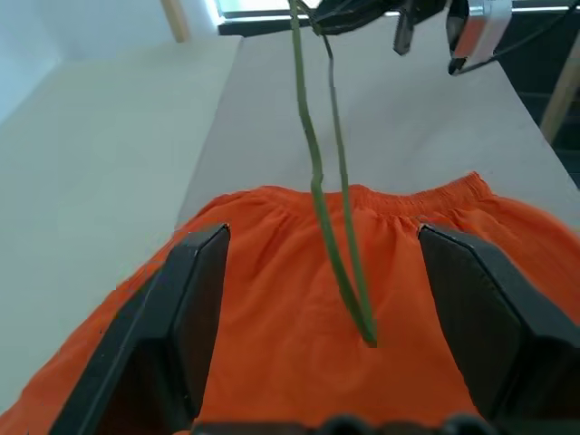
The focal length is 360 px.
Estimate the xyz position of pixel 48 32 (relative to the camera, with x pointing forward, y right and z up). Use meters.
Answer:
(0.830, -0.567, 0.437)

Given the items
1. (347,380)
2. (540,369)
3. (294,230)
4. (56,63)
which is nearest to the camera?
(540,369)

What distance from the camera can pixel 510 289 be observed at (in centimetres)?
6.8

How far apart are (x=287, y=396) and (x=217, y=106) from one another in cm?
45.8

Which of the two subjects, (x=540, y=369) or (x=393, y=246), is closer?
(x=540, y=369)

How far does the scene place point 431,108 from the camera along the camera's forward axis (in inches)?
17.58

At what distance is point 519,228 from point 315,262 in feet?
0.512

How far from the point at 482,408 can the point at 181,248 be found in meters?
0.073

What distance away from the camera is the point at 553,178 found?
0.340 m

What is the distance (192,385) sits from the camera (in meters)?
0.069

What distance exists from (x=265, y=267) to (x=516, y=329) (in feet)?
0.759

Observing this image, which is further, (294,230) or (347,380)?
(294,230)

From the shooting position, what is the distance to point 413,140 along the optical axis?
1.361 ft

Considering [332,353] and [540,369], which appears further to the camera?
[332,353]

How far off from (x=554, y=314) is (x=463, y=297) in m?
0.019

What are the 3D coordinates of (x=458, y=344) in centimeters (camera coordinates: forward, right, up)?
(8.2, 3.9, -2.9)

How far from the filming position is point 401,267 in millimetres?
254

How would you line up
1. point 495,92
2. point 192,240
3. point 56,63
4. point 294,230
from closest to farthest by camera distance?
1. point 192,240
2. point 294,230
3. point 495,92
4. point 56,63

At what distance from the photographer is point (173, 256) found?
0.254ft

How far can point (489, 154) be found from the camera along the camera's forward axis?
1.245 feet

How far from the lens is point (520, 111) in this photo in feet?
1.342

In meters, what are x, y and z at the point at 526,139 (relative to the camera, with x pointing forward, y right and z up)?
(0.380, 0.254, 0.085)

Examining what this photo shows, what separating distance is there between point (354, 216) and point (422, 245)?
0.636 feet
